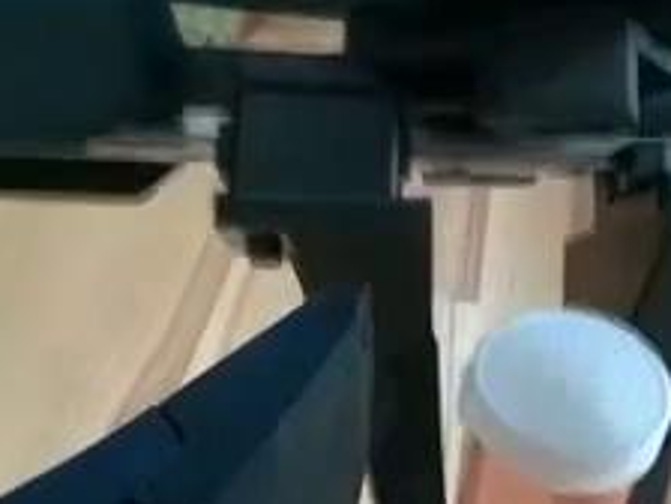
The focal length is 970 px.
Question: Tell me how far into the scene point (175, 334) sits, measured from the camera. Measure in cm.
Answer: 32.9 centimetres

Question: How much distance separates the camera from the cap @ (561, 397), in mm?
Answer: 124 millimetres

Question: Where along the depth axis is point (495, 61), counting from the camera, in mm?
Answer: 127 millimetres

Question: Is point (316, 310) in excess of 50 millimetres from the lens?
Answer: Yep

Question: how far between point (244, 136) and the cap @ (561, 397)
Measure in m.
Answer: 0.053 metres

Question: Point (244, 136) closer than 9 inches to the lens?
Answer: Yep

